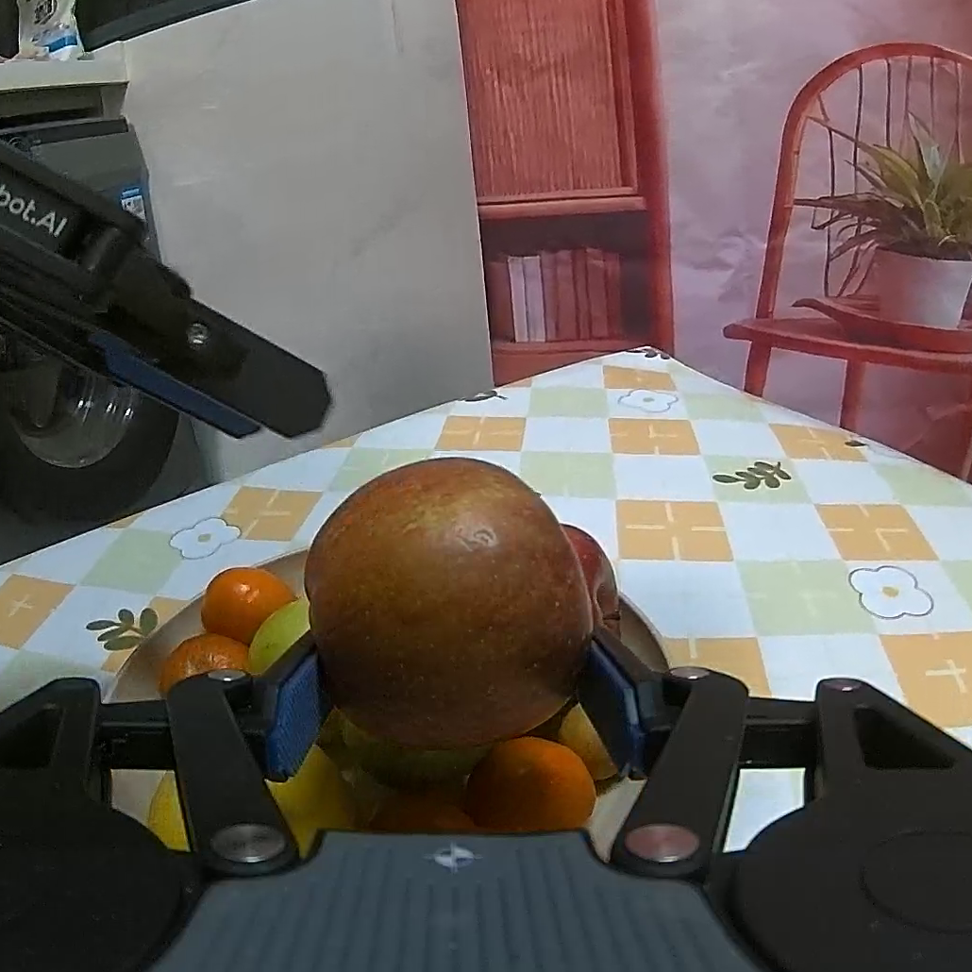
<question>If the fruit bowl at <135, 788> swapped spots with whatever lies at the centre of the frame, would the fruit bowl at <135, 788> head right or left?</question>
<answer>right</answer>
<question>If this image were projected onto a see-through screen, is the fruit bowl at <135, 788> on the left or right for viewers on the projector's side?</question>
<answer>left</answer>
